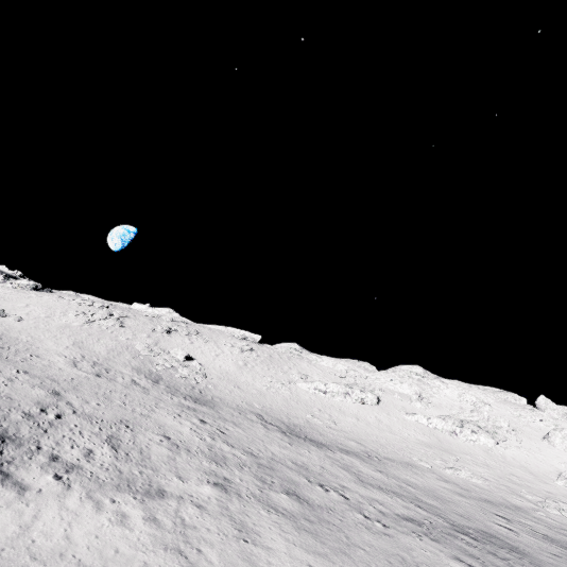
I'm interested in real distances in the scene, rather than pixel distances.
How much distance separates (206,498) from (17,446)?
8817 millimetres

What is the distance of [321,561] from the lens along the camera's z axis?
12013 millimetres

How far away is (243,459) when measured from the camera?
20418 mm

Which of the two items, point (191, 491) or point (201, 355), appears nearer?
point (191, 491)

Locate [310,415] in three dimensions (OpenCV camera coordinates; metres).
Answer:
(3.32, 16.55, 40.88)

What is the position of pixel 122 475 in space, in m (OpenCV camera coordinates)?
(-7.34, 8.84, 14.97)

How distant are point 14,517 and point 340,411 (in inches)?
1554

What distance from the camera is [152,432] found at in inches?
811

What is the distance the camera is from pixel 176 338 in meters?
52.1

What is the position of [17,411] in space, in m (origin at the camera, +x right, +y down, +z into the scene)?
(-14.37, 7.03, 17.93)

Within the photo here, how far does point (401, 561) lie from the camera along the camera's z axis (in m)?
13.2

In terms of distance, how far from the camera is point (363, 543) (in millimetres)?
13932

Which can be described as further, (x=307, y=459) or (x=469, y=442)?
(x=469, y=442)

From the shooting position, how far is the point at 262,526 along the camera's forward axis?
13559mm

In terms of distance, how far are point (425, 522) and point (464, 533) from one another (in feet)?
7.58

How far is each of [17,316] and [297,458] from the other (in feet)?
126

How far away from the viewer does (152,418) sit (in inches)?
907

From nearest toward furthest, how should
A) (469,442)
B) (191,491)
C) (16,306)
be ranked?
(191,491), (469,442), (16,306)

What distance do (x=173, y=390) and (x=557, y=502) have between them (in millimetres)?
38971

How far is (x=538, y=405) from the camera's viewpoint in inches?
2153

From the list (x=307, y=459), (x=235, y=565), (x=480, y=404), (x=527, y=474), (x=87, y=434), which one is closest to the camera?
(x=235, y=565)

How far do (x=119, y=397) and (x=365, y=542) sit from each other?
65.2 ft

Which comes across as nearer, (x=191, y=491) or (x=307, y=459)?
(x=191, y=491)
